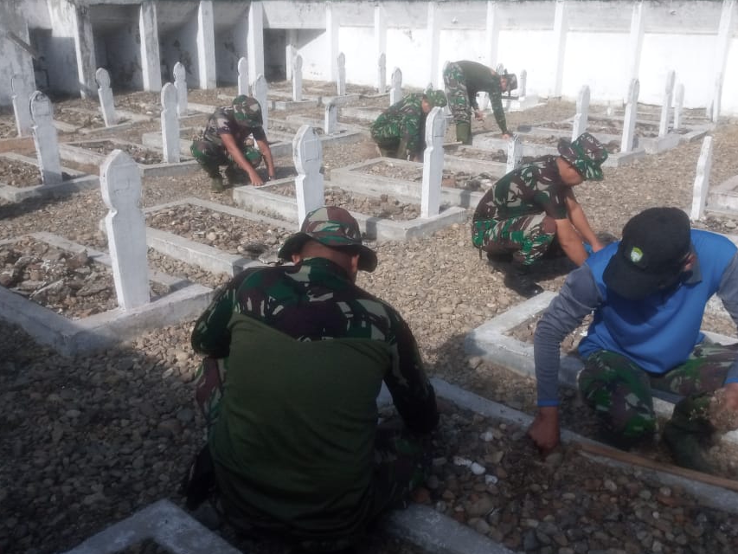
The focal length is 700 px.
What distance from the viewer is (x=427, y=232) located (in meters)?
6.79

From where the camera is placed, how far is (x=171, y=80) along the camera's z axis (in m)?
21.6

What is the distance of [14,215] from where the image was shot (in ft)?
24.6

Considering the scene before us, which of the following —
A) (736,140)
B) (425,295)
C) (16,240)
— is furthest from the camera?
(736,140)

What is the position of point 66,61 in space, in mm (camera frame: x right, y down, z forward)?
(-7781, -5551, 18058)

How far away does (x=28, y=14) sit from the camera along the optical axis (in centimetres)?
1790

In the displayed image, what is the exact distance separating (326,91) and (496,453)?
1697 centimetres

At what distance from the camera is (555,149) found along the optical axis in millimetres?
10429

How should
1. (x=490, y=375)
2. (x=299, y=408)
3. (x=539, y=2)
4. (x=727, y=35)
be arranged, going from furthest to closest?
(x=539, y=2), (x=727, y=35), (x=490, y=375), (x=299, y=408)

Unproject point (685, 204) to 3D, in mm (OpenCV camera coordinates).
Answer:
(3534, -807, 7809)

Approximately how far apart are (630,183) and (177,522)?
7.81 m

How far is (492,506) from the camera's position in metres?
2.77

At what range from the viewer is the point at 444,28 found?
19.6 metres

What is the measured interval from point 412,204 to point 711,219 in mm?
3024

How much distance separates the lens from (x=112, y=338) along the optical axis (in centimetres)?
440

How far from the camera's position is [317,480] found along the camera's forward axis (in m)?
2.20

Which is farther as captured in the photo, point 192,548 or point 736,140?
point 736,140

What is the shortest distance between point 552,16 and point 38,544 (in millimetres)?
17749

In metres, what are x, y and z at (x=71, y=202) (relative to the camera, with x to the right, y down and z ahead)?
(-3.38, -0.85, 8.01)

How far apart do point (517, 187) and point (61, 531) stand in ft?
11.8

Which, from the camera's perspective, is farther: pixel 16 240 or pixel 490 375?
pixel 16 240

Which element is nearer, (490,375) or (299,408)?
(299,408)

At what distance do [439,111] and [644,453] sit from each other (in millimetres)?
4573
